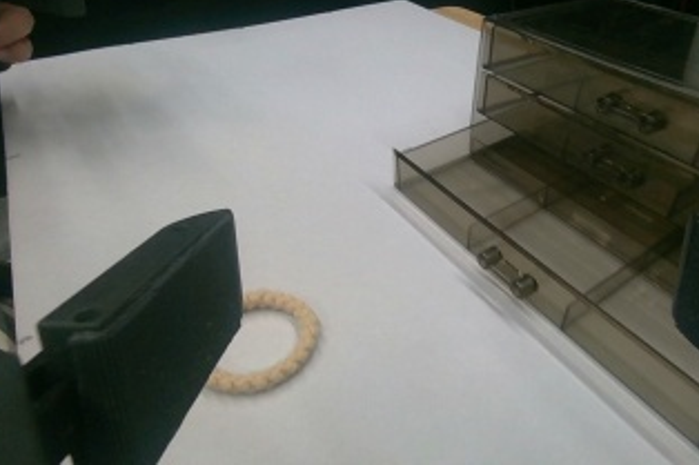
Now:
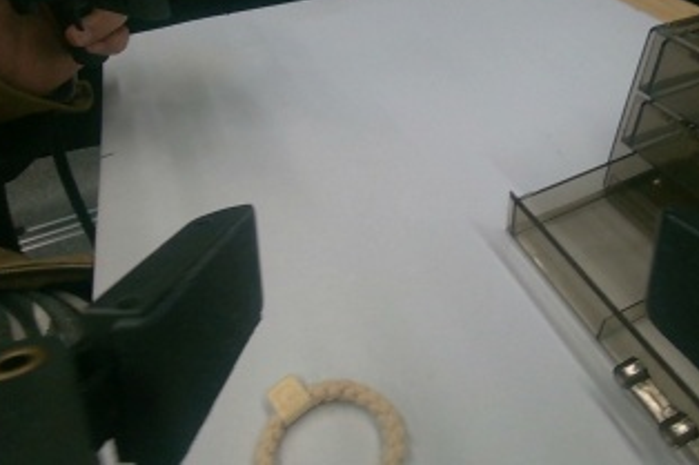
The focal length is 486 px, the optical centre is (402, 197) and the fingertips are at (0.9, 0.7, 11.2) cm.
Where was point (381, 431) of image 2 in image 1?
[297, 323]
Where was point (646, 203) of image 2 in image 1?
[504, 161]
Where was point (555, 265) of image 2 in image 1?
[432, 202]
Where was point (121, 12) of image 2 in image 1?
[33, 12]
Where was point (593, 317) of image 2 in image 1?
[462, 232]
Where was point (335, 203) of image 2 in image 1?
[245, 178]
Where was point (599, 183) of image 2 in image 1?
[466, 146]
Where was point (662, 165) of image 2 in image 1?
[519, 131]
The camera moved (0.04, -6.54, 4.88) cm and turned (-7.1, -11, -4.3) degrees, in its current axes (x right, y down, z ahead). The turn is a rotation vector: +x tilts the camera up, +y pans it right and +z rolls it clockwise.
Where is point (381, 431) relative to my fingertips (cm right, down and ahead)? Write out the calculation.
Match in image 1: (297, 323)
Lens distortion: small
Corrected for the turn = (297, 323) rotated by (7.1, 11, 4.3) degrees = (387, 254)
Shift in y = 254 - 431 = -177 px
Pixels from centre = 254 - 197 = 57 px
Depth = (focal length * move down - pixels from centre * move ahead) / shift = (486 * (-6.54) - 57 * 4.88) / (-177) = (-3178.44 - 278.16) / (-177) = -3456.6 / (-177) = 19.5 cm
Right of the camera = (x - centre x) * depth / focal length = (381 - 402) * 19.5 / 486 = -0.8 cm
Down from the camera = (y - centre y) * depth / focal length = (431 - 197) * 19.5 / 486 = 9.4 cm
Offset = (right, down, depth) - fingertips = (-0.8, 9.4, 19.5) - (0.9, 0.7, 11.2) = (-1.7, 8.7, 8.3) cm
Between the fingers? no
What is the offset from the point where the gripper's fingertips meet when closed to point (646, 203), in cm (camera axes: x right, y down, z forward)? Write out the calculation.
Match in image 1: (504, 161)
Lens distortion: small
Corrected for the turn = (504, 161) rotated by (7.1, 11, 4.3) degrees = (615, 107)
Shift in y = 107 - 203 = -96 px
Pixels from centre = 107 - 197 = -90 px
Depth = (focal length * move down - pixels from centre * move ahead) / shift = (486 * (-6.54) - (-90) * 4.88) / (-96) = (-3178.44 - (-439.2)) / (-96) = -2739.24 / (-96) = 28.5 cm
Right of the camera = (x - centre x) * depth / focal length = (646 - 402) * 28.5 / 486 = 14.3 cm
Down from the camera = (y - centre y) * depth / focal length = (203 - 197) * 28.5 / 486 = 0.4 cm
Offset = (right, down, depth) - fingertips = (14.3, 0.4, 28.5) - (0.9, 0.7, 11.2) = (13.4, -0.3, 17.3) cm
Between the fingers? no
